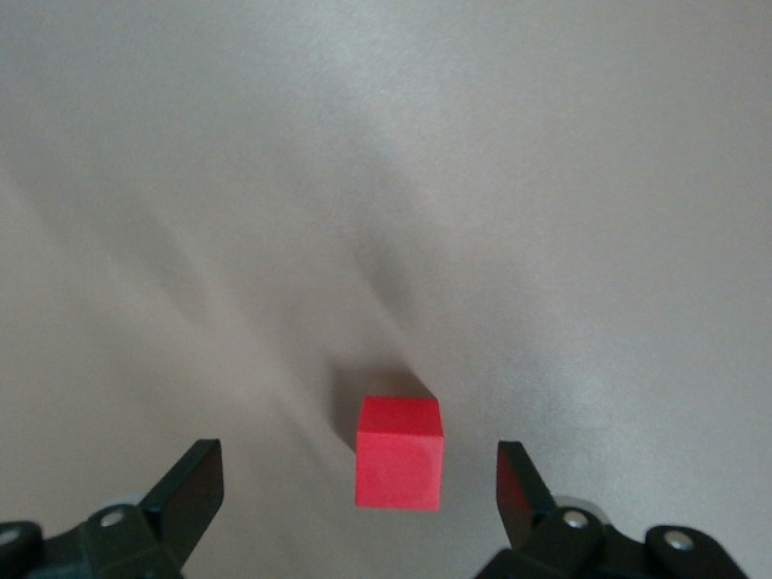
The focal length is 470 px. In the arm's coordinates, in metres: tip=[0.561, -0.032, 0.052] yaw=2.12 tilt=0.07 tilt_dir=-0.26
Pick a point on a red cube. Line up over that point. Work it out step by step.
Red cube: pixel (399, 452)
Going straight down, the gripper lands at: (362, 461)
Gap right in the image ≈ 0.014 m
Gap up in the image ≈ 0.003 m
Image right, in the arm's axes = (cos(yaw), sin(yaw)) = (cos(2.12), sin(2.12)) = (-0.522, 0.853)
Image up, in the arm's axes = (-sin(yaw), cos(yaw)) = (-0.853, -0.522)
Move = gap right * image right + gap up * image up = 0.014 * (-0.522, 0.853) + 0.003 * (-0.853, -0.522) = (-0.010, 0.010) m
Target = tip + move = (0.561, -0.032) + (-0.010, 0.010) = (0.551, -0.022) m
Length of the move = sqrt((-0.010)^2 + 0.010^2) = 0.014 m
Lined up to begin with (within 0.02 m)? 0.014 < 0.02, so yes
